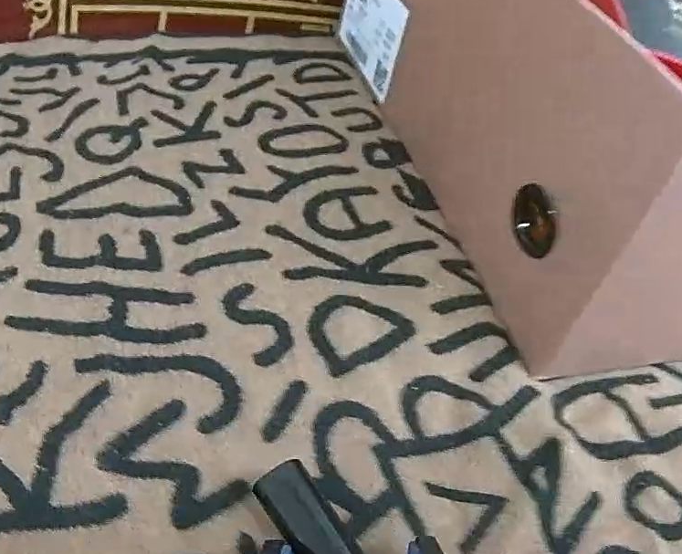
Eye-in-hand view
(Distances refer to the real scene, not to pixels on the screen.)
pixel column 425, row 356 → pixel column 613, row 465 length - 7.4 cm
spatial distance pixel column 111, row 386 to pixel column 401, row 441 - 8.7 cm
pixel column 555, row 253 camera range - 22.3 cm
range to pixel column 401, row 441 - 19.8 cm
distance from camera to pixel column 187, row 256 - 23.6 cm
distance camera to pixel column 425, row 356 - 22.8 cm
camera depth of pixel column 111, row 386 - 18.8 cm
